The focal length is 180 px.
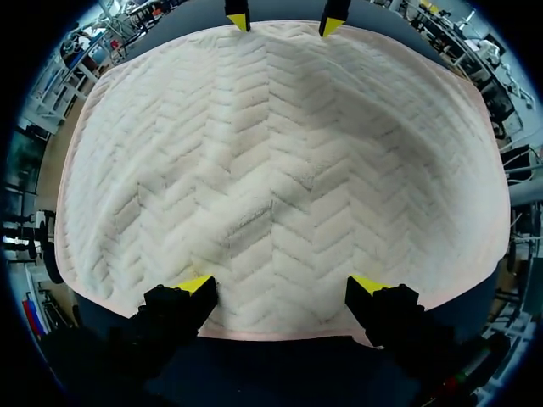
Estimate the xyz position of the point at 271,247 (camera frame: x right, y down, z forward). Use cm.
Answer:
(-0.4, 2.2, 10.3)

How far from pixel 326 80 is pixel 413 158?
98 mm

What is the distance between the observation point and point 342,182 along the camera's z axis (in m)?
0.110

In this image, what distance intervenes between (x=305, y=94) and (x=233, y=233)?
0.368 ft

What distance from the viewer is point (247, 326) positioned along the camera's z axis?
9.8 cm

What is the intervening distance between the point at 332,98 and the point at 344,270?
0.126 m

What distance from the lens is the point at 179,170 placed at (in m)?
0.105

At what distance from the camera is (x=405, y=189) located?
0.367 feet

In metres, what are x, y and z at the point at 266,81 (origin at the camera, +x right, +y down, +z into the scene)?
(-0.009, -0.101, 0.115)

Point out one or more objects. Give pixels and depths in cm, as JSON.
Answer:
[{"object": "pale pink hem", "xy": [280, 333], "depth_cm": 9.8}]

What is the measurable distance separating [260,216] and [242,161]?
3.6cm

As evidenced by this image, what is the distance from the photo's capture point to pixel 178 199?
0.341 feet

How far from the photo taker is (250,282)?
10.1cm

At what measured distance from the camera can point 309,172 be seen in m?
0.109

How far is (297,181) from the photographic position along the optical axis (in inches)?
4.23
